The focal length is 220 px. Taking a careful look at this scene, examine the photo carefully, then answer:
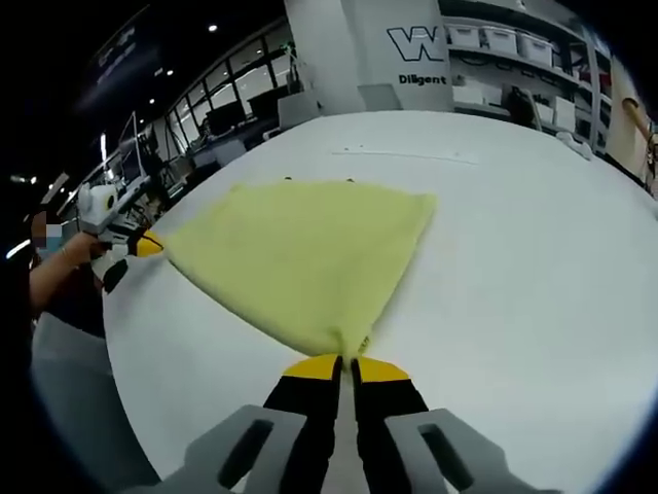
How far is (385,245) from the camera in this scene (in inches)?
7.47

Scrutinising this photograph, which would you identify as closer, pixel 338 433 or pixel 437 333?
pixel 338 433

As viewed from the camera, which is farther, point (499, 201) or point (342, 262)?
point (499, 201)

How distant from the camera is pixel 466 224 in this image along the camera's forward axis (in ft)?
0.645

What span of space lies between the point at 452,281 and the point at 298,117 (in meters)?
2.322

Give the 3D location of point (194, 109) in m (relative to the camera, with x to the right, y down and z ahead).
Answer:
(-3.630, -3.673, 3.482)

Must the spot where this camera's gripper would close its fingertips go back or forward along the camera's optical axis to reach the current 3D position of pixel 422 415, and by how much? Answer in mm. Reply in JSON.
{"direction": "back", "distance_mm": 74}

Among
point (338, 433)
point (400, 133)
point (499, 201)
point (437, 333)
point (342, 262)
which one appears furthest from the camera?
point (400, 133)

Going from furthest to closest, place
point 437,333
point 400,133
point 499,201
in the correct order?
point 400,133 > point 499,201 > point 437,333

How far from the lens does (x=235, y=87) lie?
2.823 metres

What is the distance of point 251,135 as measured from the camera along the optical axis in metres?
1.786

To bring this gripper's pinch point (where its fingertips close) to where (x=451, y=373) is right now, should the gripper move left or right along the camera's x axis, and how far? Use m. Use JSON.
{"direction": "right", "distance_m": 0.057}

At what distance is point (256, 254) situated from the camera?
0.226 metres

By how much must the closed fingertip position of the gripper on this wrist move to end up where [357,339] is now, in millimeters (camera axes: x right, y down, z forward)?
(-1, -2, 8)

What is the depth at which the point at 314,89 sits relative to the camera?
1903 mm

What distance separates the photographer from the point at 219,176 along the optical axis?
56.1cm

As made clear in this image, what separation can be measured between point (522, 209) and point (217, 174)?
0.785 meters

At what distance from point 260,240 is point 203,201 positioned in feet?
1.079

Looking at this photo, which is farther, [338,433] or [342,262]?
[342,262]

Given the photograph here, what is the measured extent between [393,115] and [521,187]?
0.640 meters

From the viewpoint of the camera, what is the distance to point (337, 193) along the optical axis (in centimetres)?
27.7

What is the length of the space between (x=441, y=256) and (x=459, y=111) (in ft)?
6.473

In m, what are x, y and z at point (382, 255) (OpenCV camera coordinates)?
(0.035, -0.002, 0.182)

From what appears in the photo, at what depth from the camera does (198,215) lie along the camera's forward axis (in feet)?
1.179

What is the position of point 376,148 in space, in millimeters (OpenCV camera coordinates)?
(74, -227, 406)

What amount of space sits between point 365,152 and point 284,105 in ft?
6.893

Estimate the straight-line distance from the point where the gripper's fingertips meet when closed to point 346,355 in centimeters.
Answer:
1.1
